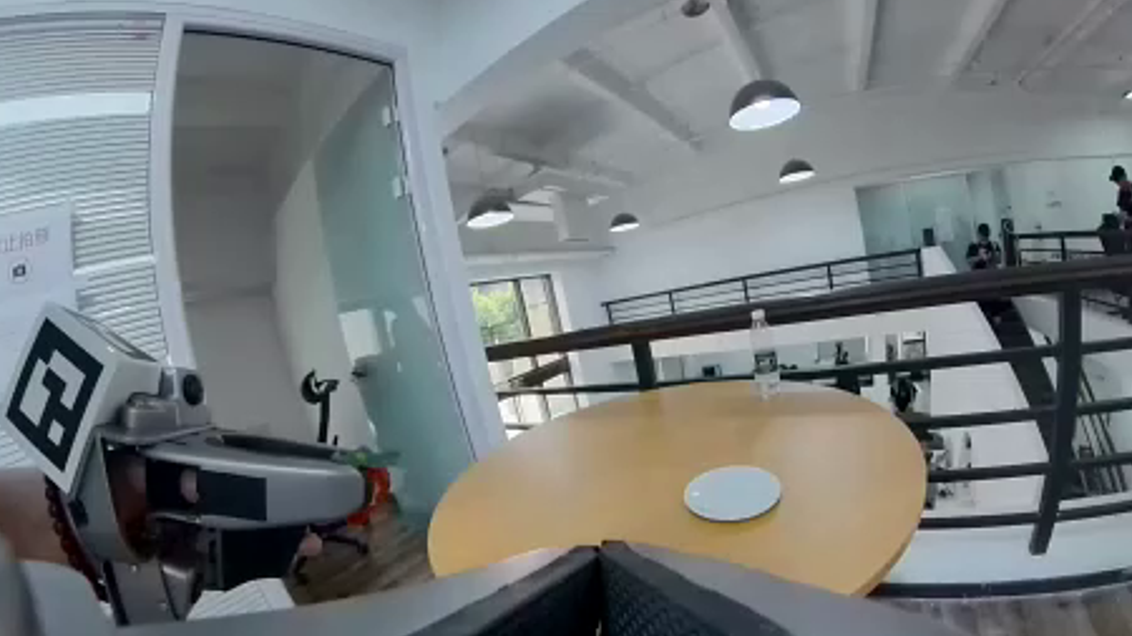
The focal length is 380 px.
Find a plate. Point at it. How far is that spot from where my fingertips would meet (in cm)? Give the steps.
Where the fingertips would meet: pixel (584, 530), depth ≈ 10.7 cm
Plate: pixel (733, 496), depth ≈ 55.6 cm
Forward = object depth - fingertip depth = 55.6 - 10.7 = 44.9 cm
Right of the fingertips ≈ 20.3 cm
Down from the fingertips ≈ 17.3 cm
Total distance = sqrt(forward^2 + right^2 + down^2) = sqrt(44.9^2 + 20.3^2 + 17.3^2) = 52.2 cm
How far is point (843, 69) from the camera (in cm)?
401.2
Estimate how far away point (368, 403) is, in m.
1.888
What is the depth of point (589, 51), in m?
3.180
